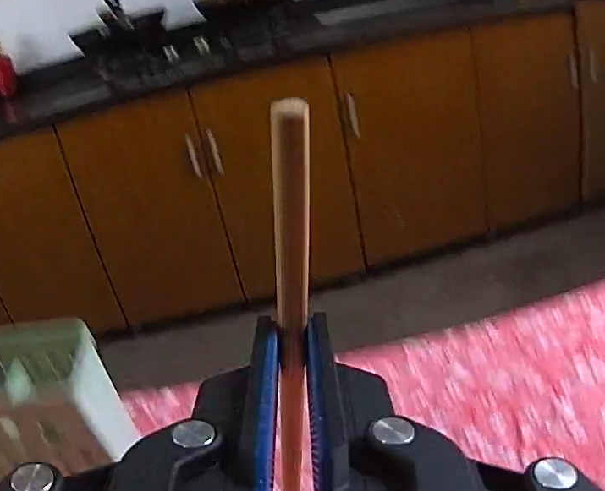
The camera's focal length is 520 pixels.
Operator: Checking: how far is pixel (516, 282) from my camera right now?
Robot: About 1.51 m.
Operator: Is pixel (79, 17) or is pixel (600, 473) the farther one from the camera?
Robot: Pixel (79, 17).
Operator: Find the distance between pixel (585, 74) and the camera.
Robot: About 1.45 m.
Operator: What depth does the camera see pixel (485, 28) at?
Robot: About 1.34 m.
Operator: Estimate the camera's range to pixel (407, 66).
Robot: About 1.36 m.
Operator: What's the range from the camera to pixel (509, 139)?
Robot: About 1.52 m.
